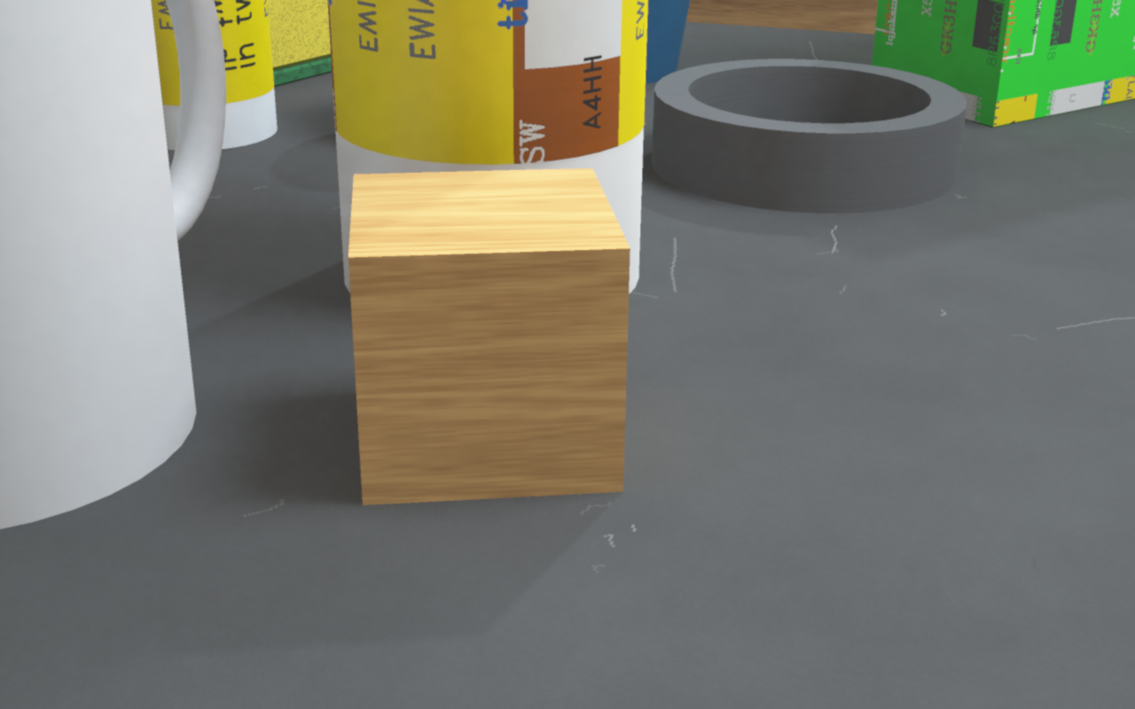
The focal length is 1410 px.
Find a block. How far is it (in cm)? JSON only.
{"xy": [488, 335], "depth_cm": 24.5}
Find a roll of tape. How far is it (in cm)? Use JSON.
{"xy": [804, 151], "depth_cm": 40.4}
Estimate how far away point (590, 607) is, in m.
0.227
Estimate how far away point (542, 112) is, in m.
0.311
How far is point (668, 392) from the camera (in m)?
0.300
